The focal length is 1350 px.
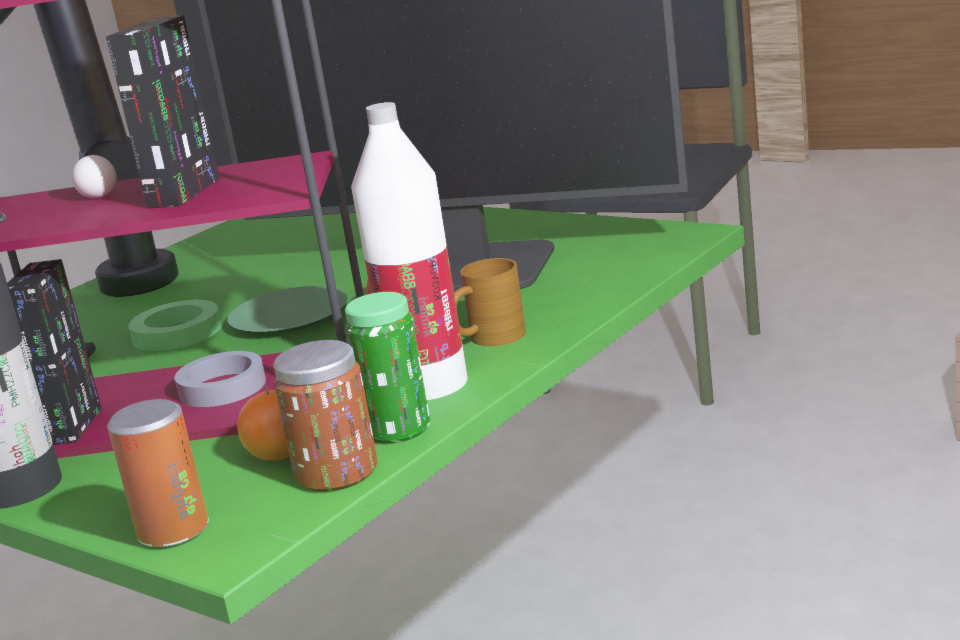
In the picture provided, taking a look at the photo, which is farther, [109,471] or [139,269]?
[139,269]

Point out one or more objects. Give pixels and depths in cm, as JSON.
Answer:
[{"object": "plate", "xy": [284, 310], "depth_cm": 176.1}, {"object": "monitor", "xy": [466, 100], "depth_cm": 172.2}]

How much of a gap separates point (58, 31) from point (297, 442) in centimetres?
83.8

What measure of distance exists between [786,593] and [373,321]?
1153 millimetres

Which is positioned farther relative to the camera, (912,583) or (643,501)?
(643,501)

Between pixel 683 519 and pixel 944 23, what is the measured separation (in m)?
2.447

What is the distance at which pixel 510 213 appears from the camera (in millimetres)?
2036

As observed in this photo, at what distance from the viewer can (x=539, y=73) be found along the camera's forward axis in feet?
5.526

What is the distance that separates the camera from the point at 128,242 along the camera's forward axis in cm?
191.8

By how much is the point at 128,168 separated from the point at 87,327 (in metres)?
0.230

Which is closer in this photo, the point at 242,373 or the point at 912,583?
the point at 242,373

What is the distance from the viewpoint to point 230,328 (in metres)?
1.738

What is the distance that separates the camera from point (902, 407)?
2729 mm

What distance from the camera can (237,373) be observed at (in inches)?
61.47

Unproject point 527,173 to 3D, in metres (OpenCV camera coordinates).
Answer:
(0.061, -0.189, 1.739)

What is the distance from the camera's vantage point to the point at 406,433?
1347 millimetres

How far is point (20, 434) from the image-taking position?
4.356ft

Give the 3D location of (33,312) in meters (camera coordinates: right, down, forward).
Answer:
(-0.460, -0.008, 1.390)
